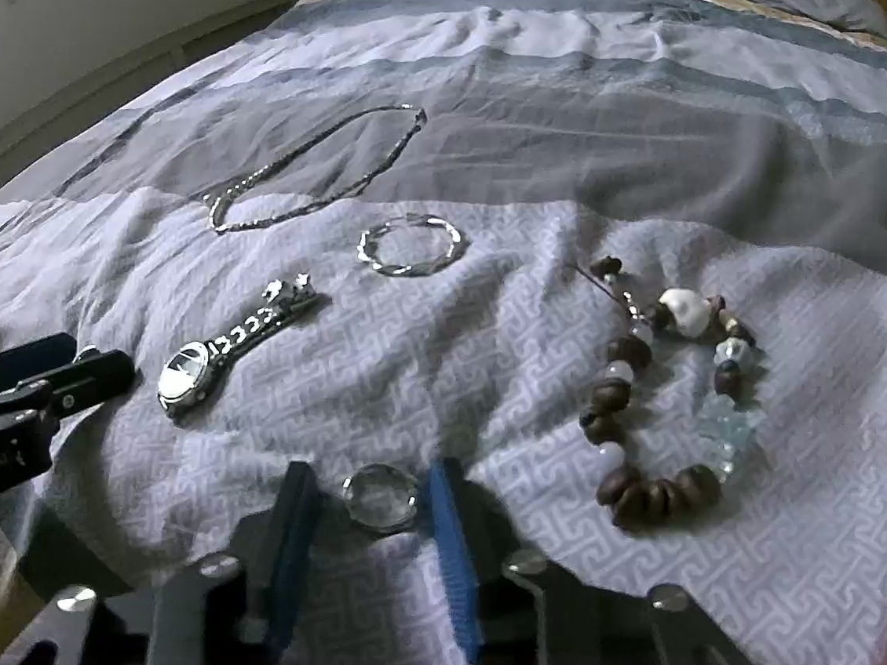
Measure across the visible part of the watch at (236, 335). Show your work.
Real size: about 7.0 cm
Opposite edges: (159, 402), (307, 274)
Size in the image = sqrt((307 - 159)^2 + (402 - 274)^2) = 196 px
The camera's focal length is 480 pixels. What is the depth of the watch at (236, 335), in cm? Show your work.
Distance from the camera = focal length * real size / size in the image = 480 * 7.0 / 196 = 17.1 cm
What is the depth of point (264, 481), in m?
0.119
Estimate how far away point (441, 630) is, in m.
0.082
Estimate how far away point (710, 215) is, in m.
0.148
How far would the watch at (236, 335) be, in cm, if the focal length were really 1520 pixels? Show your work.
Distance from the camera = focal length * real size / size in the image = 1520 * 7.0 / 196 = 54.3 cm
